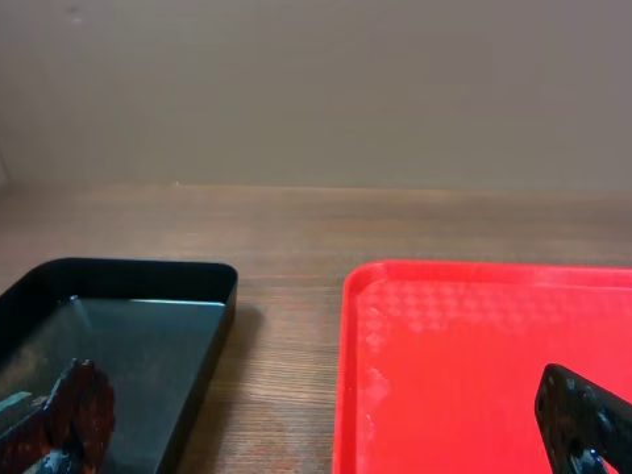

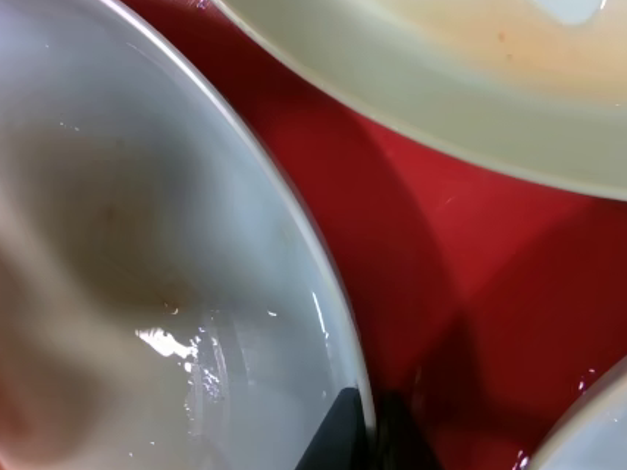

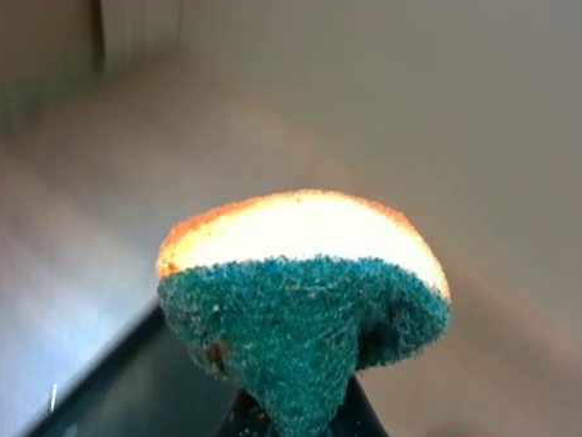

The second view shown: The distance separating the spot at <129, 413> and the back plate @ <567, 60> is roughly 11.5 cm.
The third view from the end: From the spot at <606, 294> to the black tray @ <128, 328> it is 43.3 cm.
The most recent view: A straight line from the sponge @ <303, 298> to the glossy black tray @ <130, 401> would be 32.3 cm long.
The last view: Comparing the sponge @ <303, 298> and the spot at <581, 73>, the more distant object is the spot at <581, 73>.
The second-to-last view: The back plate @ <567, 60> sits 6.5 cm from the camera.
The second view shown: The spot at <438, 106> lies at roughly 7.2 cm from the camera.
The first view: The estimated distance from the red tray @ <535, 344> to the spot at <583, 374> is 3.9 cm.
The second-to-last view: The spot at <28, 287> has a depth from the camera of 12.0 cm.
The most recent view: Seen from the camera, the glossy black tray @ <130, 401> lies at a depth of 32.7 cm.
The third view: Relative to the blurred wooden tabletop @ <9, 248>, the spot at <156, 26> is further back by 17.5 cm.
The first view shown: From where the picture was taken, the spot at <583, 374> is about 31.2 cm away.
